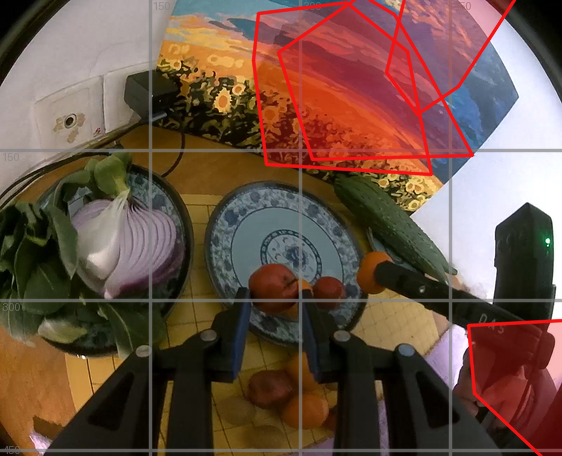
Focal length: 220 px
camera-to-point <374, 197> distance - 10.1 inches.
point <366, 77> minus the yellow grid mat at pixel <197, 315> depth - 1.2 inches.
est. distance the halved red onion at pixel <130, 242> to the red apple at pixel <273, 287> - 3.5 inches.
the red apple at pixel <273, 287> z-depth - 4.5 inches.
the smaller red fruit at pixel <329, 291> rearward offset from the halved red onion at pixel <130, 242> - 2.7 inches.
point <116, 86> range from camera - 6.2 inches.
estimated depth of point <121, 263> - 4.0 inches.
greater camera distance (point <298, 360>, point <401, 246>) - Point <401, 246>.
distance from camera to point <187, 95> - 8.5 inches.
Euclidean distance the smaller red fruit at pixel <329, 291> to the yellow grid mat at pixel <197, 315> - 4.4 inches.
